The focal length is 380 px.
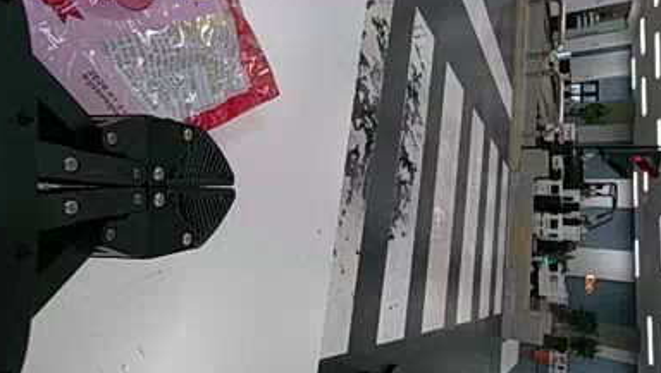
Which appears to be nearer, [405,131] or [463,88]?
[405,131]

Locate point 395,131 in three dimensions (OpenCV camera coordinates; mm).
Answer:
(406, -345, 2320)

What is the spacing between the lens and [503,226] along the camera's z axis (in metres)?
5.48

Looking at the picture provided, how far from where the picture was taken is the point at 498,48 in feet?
16.56

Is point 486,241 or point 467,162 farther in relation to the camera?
point 486,241

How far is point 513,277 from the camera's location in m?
5.85

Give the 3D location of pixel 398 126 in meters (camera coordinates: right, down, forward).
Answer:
(0.437, -0.386, 2.368)

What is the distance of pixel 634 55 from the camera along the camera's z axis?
11600 millimetres

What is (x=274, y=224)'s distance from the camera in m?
0.36

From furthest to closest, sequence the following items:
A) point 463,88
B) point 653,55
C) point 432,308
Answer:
point 653,55 > point 463,88 > point 432,308

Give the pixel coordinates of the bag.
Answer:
[178, 57]

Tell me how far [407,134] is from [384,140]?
34.0 centimetres

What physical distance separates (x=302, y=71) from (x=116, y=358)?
0.963 feet

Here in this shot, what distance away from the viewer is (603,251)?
10998 mm

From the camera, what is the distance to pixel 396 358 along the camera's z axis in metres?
2.40

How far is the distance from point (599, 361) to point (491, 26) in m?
11.03

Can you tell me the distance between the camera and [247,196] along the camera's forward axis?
333 millimetres

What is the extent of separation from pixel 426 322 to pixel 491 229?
2422 mm
